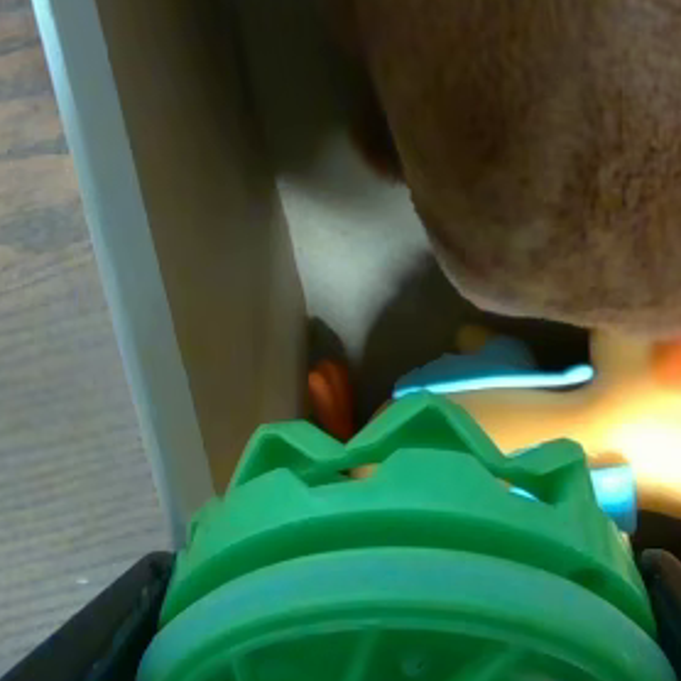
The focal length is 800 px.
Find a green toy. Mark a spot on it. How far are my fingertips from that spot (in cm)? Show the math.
Where the fingertips would meet: at (385, 599), depth ~ 9.5 cm
Green toy: at (405, 606), depth ~ 6.8 cm
Ahead = object depth - fingertip depth = 6.8 - 9.5 = -2.7 cm
Right of the fingertips ~ 0.2 cm
Down from the fingertips ~ -0.9 cm
Straight-line distance = sqrt(ahead**2 + right**2 + down**2) = sqrt((-2.7)**2 + 0.2**2 + (-0.9)**2) = 2.9 cm
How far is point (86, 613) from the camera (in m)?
0.077
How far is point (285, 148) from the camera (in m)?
0.186
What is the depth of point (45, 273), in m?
0.193
